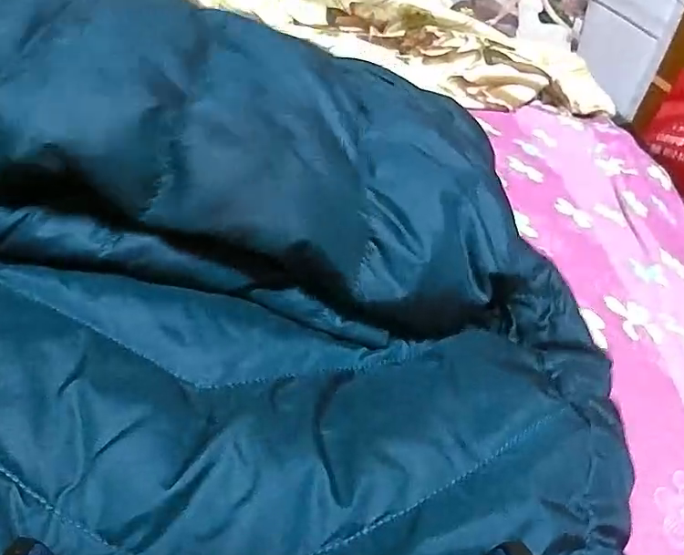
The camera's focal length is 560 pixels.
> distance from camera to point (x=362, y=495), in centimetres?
12.2 cm.
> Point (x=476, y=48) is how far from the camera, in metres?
0.715 m.
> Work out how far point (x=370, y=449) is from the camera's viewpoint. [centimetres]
13.4 cm.
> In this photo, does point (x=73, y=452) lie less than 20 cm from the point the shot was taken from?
Yep.
